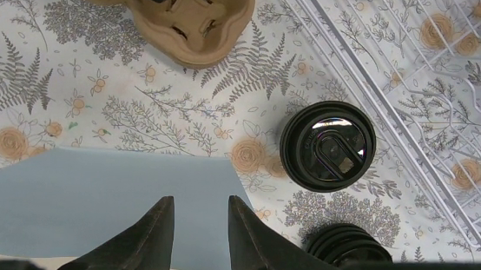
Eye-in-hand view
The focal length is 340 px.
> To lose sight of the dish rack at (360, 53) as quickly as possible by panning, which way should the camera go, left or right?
left
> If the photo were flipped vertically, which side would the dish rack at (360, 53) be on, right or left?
right
